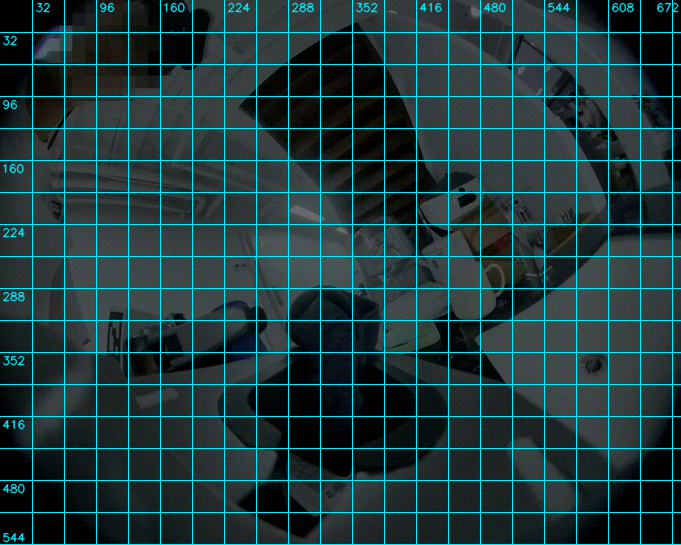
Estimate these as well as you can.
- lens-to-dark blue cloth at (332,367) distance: 84 mm
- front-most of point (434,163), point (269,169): point (434,163)
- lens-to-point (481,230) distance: 761 mm
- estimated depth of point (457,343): 218 mm
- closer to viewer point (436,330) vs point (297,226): point (436,330)
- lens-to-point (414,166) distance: 1785 mm
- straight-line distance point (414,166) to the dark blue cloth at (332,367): 2408 mm
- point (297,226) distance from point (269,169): 1690 mm
